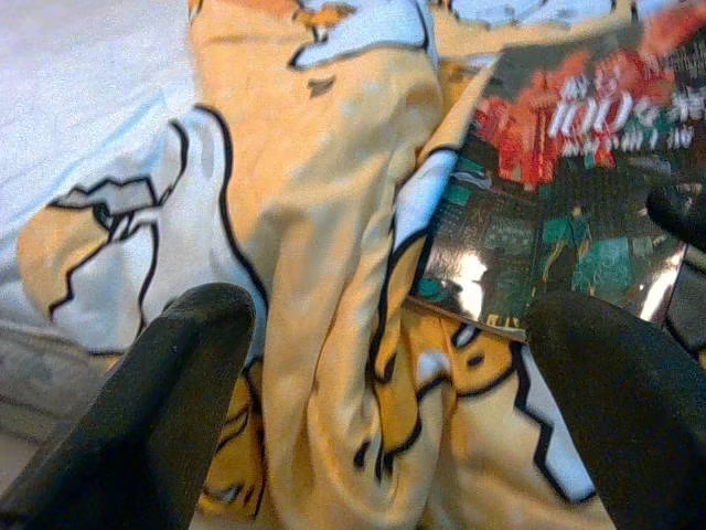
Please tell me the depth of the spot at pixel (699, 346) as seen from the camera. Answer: 222mm
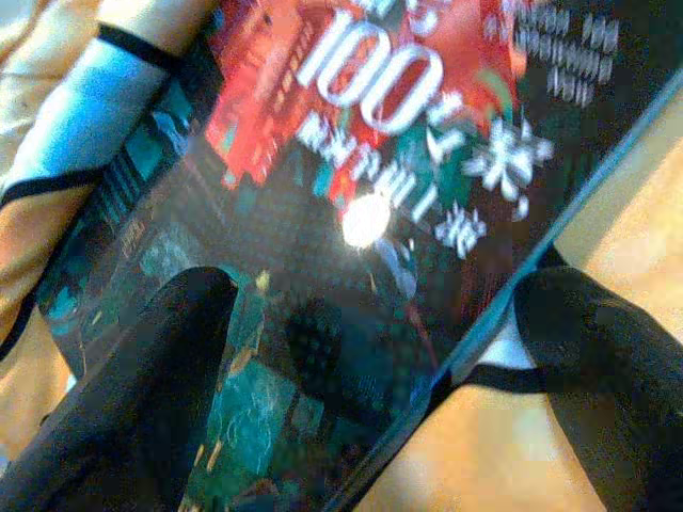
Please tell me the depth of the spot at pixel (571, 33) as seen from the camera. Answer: 86mm
